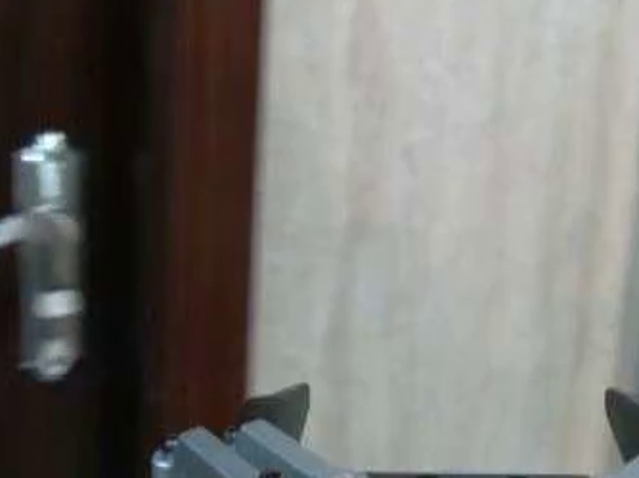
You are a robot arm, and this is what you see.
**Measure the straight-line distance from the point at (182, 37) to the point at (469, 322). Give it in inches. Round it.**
roughly 13 in

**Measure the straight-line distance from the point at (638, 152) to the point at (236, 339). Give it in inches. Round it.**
roughly 20 in

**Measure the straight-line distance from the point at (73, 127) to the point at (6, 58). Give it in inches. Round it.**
roughly 2 in

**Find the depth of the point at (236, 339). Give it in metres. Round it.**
roughly 0.49 m

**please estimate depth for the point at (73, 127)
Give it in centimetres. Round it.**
roughly 53 cm

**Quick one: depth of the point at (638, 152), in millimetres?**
roughly 687 mm

